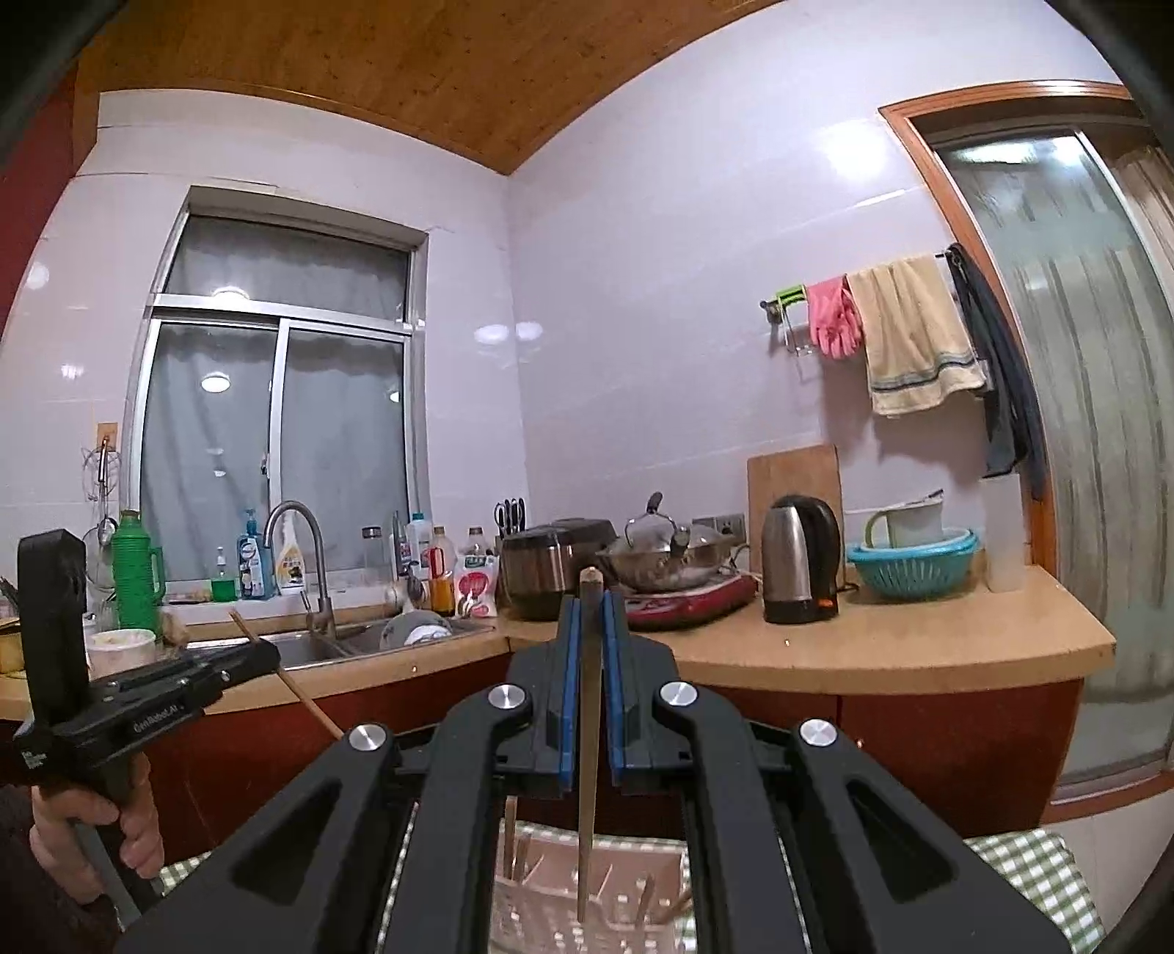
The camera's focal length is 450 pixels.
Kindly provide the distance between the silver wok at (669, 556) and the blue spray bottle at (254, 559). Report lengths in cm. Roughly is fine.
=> 113 cm
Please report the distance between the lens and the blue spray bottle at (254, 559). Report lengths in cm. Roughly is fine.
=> 102 cm
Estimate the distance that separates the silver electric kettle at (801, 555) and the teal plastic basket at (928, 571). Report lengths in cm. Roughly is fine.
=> 25 cm
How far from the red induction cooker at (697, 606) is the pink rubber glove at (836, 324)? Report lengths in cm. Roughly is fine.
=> 71 cm
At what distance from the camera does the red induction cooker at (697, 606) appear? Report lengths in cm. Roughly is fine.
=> 85 cm
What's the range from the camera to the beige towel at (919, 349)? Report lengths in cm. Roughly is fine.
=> 76 cm
